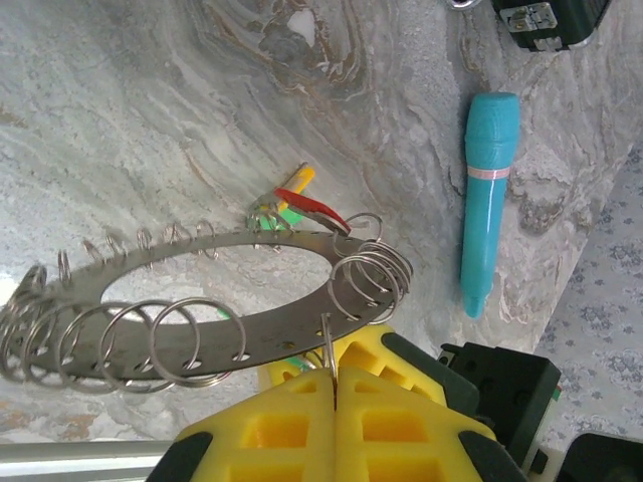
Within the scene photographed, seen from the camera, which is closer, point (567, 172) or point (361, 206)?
point (361, 206)

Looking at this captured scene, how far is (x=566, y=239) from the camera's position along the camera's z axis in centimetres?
57.0

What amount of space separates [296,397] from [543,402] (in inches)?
4.44

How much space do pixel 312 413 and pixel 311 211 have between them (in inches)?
8.26

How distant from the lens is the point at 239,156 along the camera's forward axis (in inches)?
9.67

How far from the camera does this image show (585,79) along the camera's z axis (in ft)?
1.533

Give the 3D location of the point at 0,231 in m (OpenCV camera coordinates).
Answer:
(-0.156, -0.005, 0.187)

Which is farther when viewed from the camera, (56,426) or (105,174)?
(56,426)

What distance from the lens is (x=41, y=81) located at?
18.0 centimetres

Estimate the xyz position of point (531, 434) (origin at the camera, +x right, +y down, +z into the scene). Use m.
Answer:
(0.074, 0.069, 0.140)

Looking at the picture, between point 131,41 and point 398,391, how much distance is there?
8.18 inches

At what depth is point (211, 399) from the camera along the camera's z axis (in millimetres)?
287

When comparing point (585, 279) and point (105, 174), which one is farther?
point (585, 279)

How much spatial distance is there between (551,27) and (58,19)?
0.344 metres

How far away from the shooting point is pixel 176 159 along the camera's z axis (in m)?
0.224

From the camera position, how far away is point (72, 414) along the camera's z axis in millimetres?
232

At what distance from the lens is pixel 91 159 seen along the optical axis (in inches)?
7.88

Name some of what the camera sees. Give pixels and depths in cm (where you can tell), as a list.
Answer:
- keyring (263,345)
- keys (292,203): 26.3 cm
